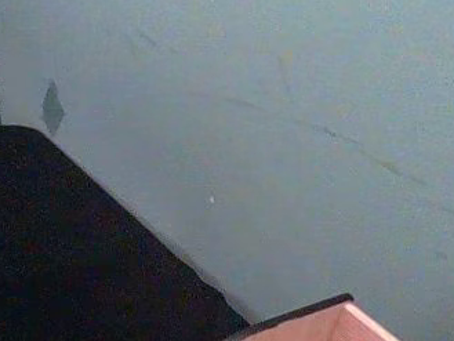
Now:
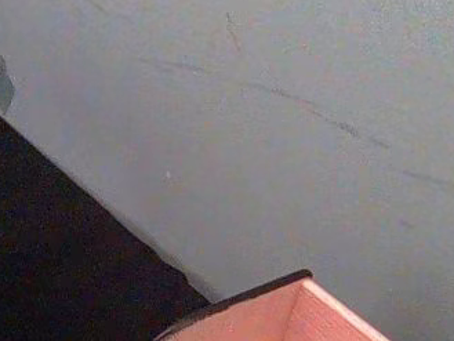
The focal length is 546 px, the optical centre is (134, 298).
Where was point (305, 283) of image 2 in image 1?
[347, 306]
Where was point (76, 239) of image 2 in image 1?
[120, 257]
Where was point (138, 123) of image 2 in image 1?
[185, 151]
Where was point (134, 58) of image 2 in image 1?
[185, 91]
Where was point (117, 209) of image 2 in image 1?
[159, 230]
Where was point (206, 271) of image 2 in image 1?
[244, 292]
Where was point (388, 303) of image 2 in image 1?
[421, 328]
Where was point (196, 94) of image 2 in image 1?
[244, 127]
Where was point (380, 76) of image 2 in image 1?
[421, 121]
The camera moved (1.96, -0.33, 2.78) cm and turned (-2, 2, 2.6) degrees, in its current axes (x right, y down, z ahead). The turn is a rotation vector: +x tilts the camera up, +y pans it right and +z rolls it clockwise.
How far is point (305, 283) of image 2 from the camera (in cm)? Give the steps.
Same point in image 1: (347, 306)
Lens distortion: small
Corrected for the turn = (347, 306) rotated by (2, -2, -2.6) degrees = (325, 278)
Parallax in x = 325 - 305 = 20 px
Pixels from centre = 325 - 134 = 191 px
Depth = (focal length * move right - pixels from centre * move ahead) / parallax = (546 * 1.96 - 191 * 2.78) / 20 = (1070.16 - 530.98) / 20 = 539.18 / 20 = 27.0 cm
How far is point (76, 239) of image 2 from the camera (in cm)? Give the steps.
Same point in image 1: (120, 257)
Lens distortion: small
Corrected for the turn = (120, 257) rotated by (2, -2, -2.6) degrees = (99, 239)
Parallax in x = 99 - 76 = 23 px
Pixels from centre = 99 - 134 = -35 px
Depth = (focal length * move right - pixels from centre * move ahead) / parallax = (546 * 1.96 - (-35) * 2.78) / 23 = (1070.16 - (-97.3)) / 23 = 1167.46 / 23 = 50.8 cm
